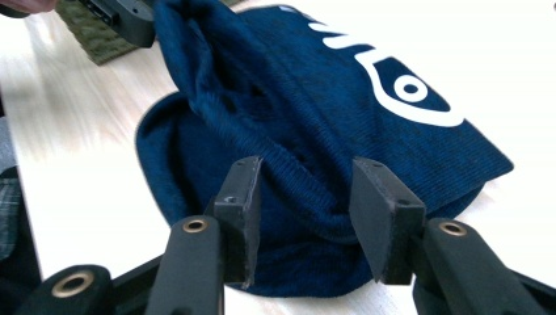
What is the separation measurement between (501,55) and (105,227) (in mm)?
360

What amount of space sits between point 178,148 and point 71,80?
0.187 m

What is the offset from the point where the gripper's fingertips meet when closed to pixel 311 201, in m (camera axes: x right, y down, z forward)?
(0.005, 0.011, 0.004)

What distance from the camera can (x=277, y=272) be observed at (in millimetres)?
145

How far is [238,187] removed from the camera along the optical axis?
0.080m

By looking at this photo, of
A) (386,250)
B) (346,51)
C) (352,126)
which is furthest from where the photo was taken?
(346,51)

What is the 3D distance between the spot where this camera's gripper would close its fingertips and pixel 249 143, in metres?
0.026

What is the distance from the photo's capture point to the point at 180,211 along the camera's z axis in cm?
17.8

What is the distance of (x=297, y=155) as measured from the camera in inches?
5.76

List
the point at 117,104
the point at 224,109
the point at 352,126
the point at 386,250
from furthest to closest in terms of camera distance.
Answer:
the point at 117,104 → the point at 352,126 → the point at 224,109 → the point at 386,250

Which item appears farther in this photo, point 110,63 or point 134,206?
point 110,63

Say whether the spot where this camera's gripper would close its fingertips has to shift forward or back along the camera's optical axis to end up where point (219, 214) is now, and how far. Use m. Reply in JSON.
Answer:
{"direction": "back", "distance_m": 0.042}

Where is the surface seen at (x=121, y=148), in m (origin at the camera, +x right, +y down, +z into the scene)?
(-0.132, -0.007, 0.240)

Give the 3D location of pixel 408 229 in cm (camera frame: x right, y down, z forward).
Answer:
(3.3, 1.8, 7.1)

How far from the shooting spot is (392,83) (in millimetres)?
181

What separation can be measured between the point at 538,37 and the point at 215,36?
306 millimetres

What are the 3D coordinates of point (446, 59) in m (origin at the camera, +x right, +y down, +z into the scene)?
(0.157, -0.090, 0.263)

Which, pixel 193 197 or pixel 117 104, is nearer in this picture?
pixel 193 197

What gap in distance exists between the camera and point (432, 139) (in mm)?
162

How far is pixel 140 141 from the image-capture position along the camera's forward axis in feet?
0.713

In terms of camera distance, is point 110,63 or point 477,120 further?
point 110,63

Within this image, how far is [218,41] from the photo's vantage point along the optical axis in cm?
16.7

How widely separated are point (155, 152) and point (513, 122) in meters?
0.269

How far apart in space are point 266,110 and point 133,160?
13.4cm

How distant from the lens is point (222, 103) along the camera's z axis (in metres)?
0.133

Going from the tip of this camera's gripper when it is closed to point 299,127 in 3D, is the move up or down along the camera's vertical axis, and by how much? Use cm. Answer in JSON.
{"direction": "up", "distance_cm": 2.2}

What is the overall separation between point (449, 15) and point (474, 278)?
0.343 m
